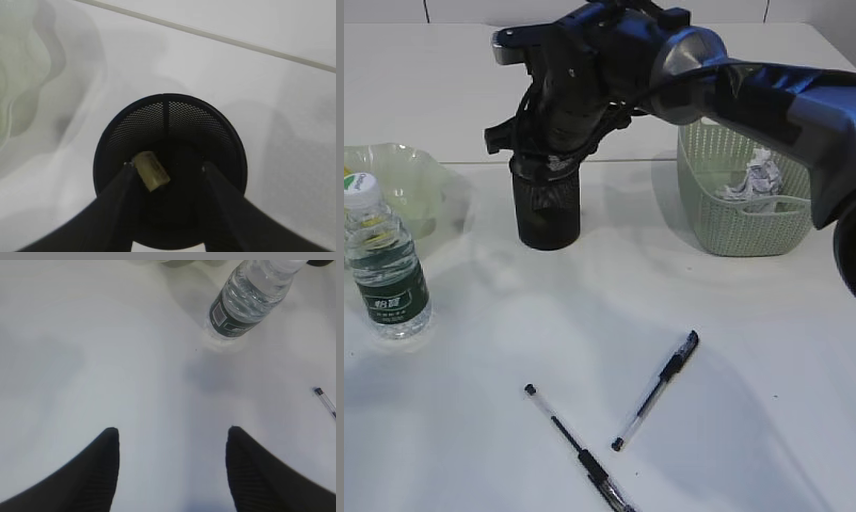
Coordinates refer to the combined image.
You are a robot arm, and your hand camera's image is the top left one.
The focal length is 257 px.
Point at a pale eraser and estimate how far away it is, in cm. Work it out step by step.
Position in the image: (152, 170)
Edges: (138, 153), (160, 185)
Size in pixels = sqrt((160 - 138)**2 + (185 - 153)**2) = 39 px
Physical size ~ 3.4 cm
Depth = focal length * physical size / size in pixels = 257 * 3.4 / 39 = 22.4 cm
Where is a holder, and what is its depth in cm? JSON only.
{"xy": [168, 102], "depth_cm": 15.8}
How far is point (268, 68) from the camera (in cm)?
26.5
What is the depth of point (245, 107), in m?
0.251
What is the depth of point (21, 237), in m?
0.219
